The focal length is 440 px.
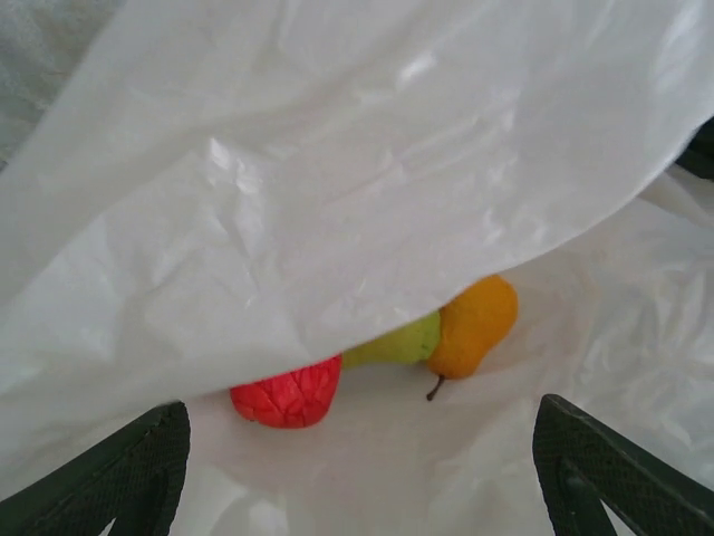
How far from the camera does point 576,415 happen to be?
80 millimetres

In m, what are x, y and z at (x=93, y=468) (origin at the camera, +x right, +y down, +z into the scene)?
(-0.039, 0.030, 0.065)

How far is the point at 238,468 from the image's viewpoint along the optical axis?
0.23 meters

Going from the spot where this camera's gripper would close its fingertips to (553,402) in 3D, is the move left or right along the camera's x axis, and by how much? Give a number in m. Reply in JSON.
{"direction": "right", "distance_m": 0.039}

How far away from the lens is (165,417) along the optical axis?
0.279ft

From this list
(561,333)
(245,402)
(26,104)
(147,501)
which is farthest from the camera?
(561,333)

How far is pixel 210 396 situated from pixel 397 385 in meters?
0.13

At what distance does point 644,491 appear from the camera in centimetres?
6.0

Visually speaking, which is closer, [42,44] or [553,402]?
[553,402]

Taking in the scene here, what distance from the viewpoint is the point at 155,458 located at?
0.264 feet

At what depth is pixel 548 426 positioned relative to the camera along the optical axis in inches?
3.49

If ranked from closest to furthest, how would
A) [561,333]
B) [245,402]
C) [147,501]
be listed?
1. [147,501]
2. [245,402]
3. [561,333]

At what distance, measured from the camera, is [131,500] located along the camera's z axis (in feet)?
0.25

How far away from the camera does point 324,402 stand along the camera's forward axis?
0.721 feet

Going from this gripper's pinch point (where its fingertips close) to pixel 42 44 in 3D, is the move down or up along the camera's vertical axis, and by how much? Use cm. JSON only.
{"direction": "up", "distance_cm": 17.3}

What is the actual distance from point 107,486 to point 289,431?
19.9 centimetres

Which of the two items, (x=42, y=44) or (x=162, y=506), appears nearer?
(x=162, y=506)

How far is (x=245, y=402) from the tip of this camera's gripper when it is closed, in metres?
0.13

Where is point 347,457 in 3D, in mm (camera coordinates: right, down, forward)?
(-5, 115, 268)

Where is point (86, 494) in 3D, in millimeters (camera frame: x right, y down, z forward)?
(-38, 32, 62)

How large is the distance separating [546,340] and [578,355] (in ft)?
0.08

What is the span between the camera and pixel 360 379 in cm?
29.3

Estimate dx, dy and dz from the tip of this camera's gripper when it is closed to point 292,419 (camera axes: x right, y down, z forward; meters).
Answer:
(-0.032, 0.039, 0.116)

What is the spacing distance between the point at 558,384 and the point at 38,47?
39.2 centimetres

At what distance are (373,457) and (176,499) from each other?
206 mm

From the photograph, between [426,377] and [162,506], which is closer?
[162,506]
